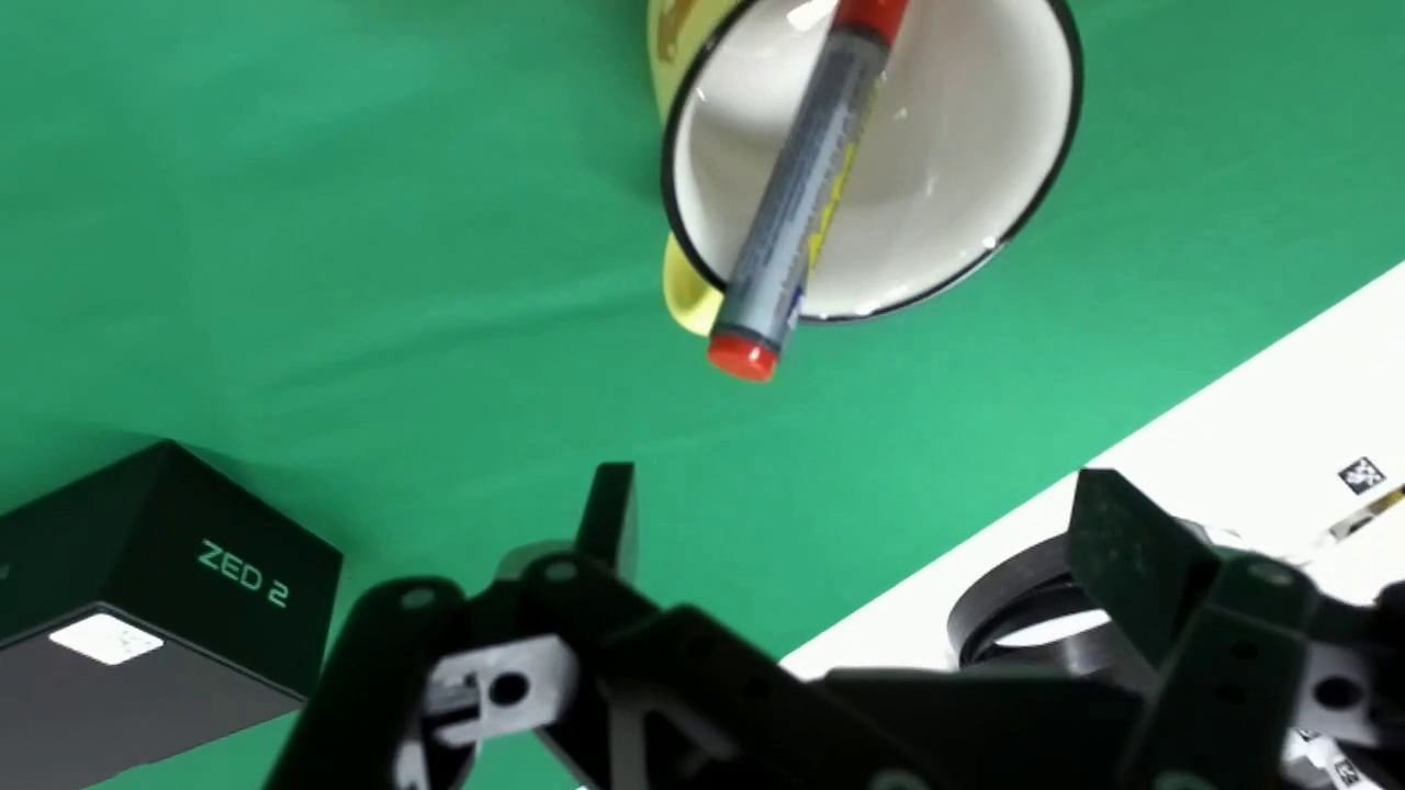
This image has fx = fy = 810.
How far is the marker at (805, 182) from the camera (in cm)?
17.4
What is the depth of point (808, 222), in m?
0.17
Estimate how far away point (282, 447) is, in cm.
34.5
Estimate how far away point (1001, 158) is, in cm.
19.0
